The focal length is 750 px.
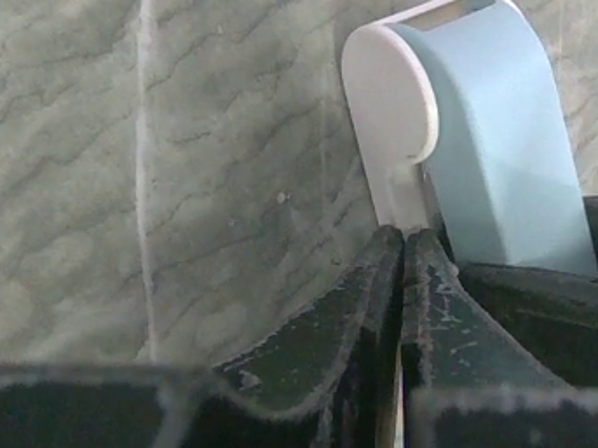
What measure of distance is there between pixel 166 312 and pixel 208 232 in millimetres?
15

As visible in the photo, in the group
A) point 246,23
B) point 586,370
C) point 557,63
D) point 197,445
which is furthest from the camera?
point 557,63

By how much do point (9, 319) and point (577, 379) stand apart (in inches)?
3.46

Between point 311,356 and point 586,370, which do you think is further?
point 586,370

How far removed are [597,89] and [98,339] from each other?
0.414 feet

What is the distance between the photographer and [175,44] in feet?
0.41

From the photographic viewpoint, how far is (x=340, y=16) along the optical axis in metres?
0.14

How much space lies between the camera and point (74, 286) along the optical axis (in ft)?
0.42

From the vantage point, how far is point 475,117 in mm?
118

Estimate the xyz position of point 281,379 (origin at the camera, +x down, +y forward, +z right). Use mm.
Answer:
(15, 79, -1)

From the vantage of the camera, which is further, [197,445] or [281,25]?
[281,25]

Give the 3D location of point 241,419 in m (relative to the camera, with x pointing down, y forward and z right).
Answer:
(0.010, 0.043, -0.003)

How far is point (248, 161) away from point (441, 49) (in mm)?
41

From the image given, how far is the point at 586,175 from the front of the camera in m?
0.18

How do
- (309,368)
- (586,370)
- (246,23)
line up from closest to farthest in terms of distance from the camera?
(309,368) < (586,370) < (246,23)

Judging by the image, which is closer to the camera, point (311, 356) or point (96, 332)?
point (311, 356)

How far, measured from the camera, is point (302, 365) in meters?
0.08

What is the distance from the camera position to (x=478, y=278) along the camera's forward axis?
12.7 centimetres

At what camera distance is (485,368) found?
79mm

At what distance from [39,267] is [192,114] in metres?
0.03

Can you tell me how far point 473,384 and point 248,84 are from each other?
2.96 inches

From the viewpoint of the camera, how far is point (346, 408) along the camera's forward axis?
70 millimetres

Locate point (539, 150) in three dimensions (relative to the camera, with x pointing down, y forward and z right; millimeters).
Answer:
(-13, 125, 42)
